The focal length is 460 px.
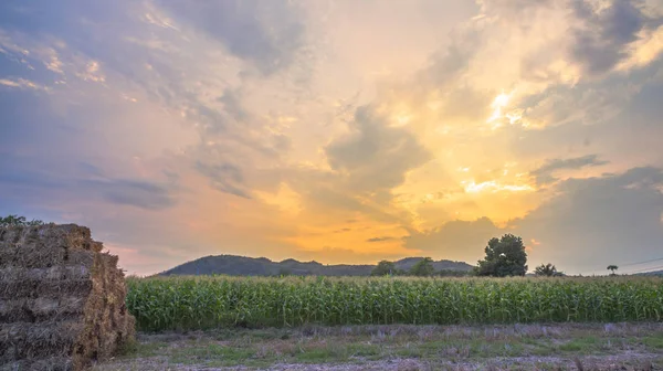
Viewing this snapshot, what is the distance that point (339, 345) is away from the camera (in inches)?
500

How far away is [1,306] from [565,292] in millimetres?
20921

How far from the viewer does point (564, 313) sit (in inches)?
808

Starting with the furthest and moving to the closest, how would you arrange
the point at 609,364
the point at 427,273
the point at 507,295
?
the point at 427,273, the point at 507,295, the point at 609,364

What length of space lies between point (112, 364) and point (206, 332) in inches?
225

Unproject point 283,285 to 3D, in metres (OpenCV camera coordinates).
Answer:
(-2.07, 4.30, 19.80)

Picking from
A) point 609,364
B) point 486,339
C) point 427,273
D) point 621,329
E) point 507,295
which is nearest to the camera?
point 609,364

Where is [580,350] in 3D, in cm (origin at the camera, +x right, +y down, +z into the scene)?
(656, 435, 1211)

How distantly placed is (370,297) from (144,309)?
28.8ft

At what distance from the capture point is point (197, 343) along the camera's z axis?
14125 millimetres

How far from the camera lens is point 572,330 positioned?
54.7 feet

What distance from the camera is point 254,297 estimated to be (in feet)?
61.2

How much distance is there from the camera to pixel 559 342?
43.6ft

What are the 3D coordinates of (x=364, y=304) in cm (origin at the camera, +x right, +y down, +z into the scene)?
(132, 482, 1867)

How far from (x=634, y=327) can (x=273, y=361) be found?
14.7 meters

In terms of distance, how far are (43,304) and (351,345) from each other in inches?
301

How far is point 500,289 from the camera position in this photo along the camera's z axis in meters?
20.7

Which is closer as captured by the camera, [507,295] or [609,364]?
[609,364]

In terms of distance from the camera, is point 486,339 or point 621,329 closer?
point 486,339

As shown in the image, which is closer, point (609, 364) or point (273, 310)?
point (609, 364)

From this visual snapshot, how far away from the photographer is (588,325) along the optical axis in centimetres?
1880

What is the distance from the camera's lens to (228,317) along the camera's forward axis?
17797 millimetres

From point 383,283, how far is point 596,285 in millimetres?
10471
